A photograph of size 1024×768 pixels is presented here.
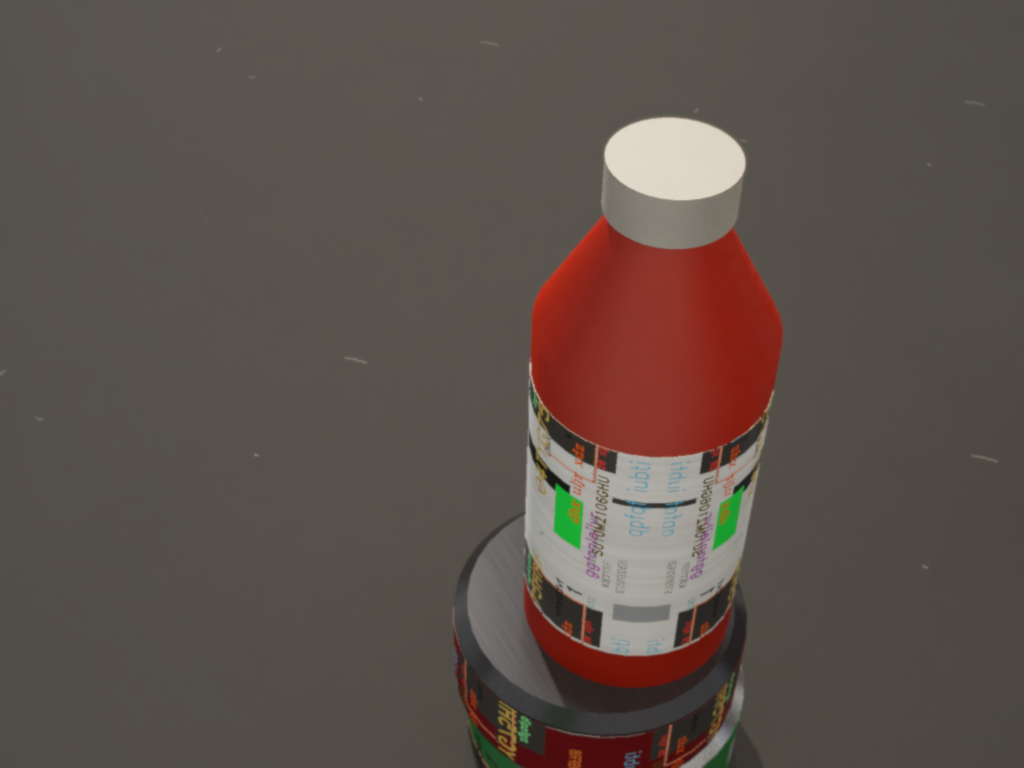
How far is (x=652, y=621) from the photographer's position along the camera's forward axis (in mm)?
379

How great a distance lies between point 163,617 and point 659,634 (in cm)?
19.7

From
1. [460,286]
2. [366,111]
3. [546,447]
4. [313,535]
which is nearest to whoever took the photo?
[546,447]

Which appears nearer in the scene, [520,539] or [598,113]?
[520,539]

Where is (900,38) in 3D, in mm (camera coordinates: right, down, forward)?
(207, -184, 779)

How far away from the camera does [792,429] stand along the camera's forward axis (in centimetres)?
56.9

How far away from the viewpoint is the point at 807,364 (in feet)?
1.955

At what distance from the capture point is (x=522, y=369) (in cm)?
59.2

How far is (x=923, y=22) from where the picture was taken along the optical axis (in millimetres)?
791

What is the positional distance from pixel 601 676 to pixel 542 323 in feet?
0.366

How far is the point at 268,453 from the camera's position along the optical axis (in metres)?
0.557

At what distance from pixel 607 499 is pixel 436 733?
0.155m

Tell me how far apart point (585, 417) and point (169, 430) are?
0.900 ft

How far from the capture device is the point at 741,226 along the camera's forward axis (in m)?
0.661

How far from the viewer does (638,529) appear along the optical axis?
354mm

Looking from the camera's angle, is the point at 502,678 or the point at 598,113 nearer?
the point at 502,678

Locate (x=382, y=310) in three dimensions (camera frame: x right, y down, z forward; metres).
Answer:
(-0.055, -0.031, 0.617)
